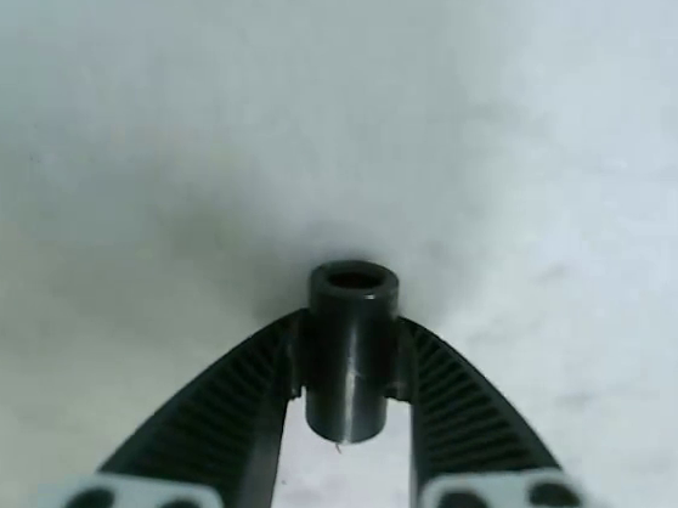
How much is the width of the black sleeve? Answer: Probably around 27 millimeters.
Okay, and how long is the black sleeve? Answer: 42 millimeters or so.
